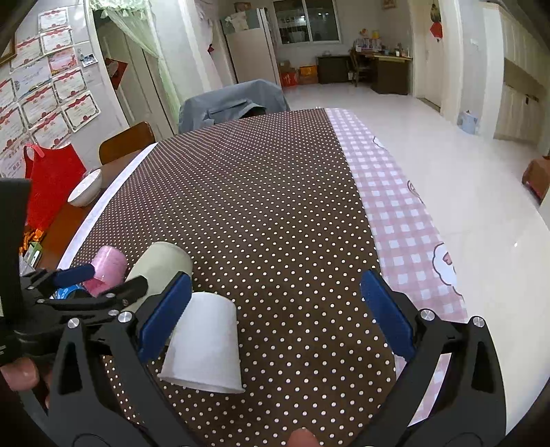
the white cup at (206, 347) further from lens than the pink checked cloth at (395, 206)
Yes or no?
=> no
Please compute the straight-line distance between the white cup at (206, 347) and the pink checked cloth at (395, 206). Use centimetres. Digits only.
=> 28.5
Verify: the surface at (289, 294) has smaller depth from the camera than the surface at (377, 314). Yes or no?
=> no
